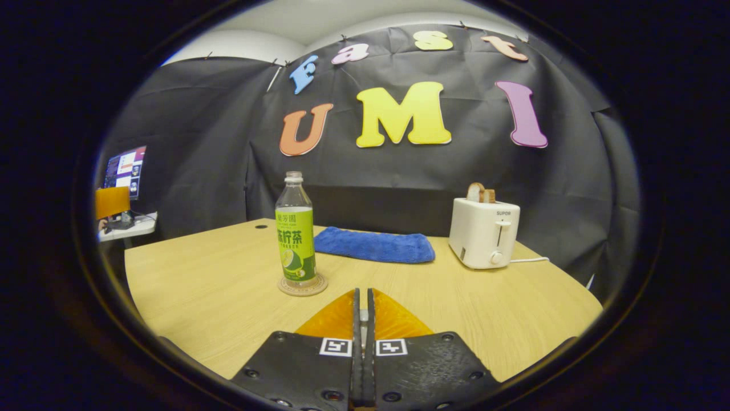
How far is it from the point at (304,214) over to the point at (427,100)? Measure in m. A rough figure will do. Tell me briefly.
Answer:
About 0.63 metres.
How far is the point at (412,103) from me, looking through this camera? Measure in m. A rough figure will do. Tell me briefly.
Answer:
Estimated at 0.56 metres.
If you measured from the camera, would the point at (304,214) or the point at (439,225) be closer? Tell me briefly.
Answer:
The point at (304,214) is closest.
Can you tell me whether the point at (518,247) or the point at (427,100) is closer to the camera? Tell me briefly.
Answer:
Pretty sure it's the point at (518,247).
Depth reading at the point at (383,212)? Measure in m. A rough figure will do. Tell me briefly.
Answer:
The camera is 0.65 metres from the point at (383,212).
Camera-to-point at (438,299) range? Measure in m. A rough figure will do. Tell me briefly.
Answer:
Somewhere near 0.25 metres.
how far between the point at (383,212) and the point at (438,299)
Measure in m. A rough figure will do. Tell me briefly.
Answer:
0.43 metres or so.
